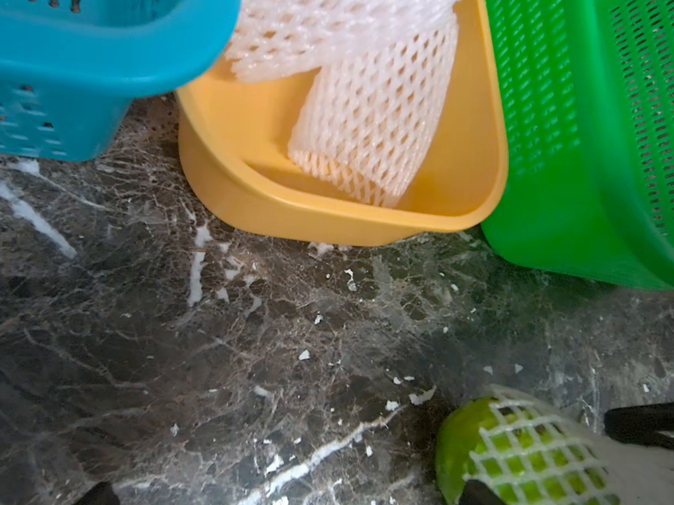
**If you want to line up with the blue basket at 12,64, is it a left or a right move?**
left

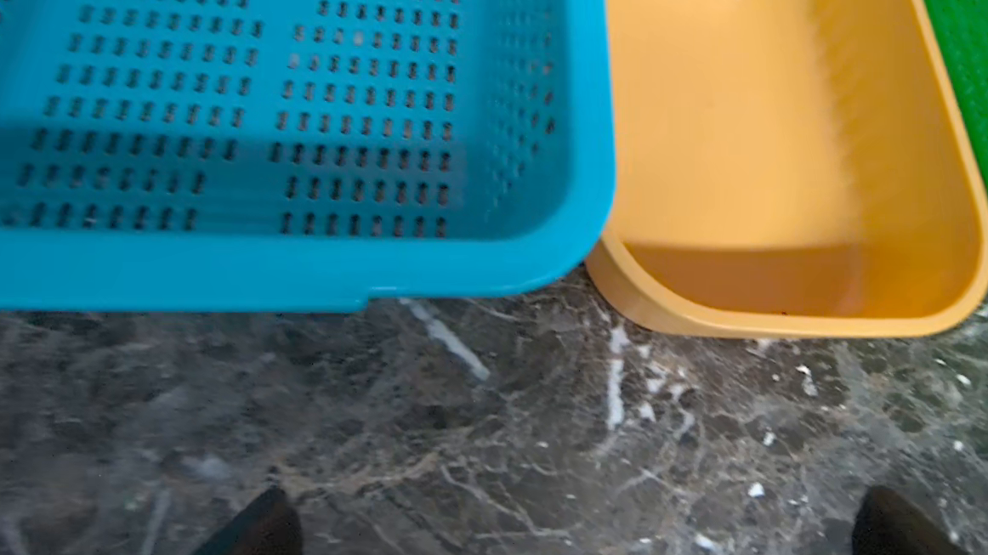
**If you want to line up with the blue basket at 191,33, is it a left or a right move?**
left

